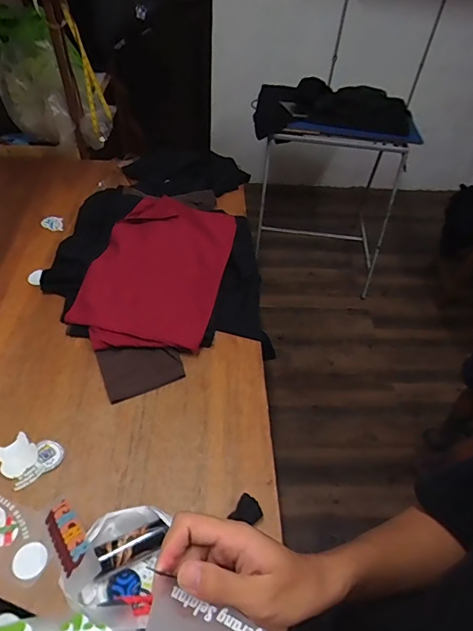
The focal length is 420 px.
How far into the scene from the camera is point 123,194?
50.65 inches

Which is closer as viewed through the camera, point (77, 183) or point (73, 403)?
point (73, 403)

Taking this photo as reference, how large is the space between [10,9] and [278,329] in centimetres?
165.2

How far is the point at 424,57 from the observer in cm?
197.6

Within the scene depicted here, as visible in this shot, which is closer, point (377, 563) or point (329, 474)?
point (377, 563)

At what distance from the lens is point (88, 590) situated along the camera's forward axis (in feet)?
2.20

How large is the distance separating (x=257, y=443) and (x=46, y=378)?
484 mm

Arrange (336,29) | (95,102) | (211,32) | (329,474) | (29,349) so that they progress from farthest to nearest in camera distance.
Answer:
(211,32), (336,29), (329,474), (95,102), (29,349)

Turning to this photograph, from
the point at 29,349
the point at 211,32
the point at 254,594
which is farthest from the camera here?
the point at 211,32

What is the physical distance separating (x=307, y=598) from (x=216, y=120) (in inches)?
104.84

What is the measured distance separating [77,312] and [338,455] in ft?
3.90

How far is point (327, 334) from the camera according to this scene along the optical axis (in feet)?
6.91

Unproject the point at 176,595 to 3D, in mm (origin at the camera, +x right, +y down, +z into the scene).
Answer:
(-39, 179, 269)

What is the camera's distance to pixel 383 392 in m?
1.93

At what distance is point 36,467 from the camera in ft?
2.61

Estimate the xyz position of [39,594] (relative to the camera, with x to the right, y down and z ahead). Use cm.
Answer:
(-32.2, 45.5, 68.5)

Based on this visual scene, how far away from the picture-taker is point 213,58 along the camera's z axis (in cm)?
222.7

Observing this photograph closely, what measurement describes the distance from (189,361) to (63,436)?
0.30 meters

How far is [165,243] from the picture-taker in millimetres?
1141

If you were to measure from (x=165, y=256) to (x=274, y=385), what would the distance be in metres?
0.90

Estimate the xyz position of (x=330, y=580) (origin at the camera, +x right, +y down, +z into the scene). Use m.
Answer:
(0.071, 0.201, 0.318)

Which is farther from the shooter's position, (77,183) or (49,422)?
(77,183)
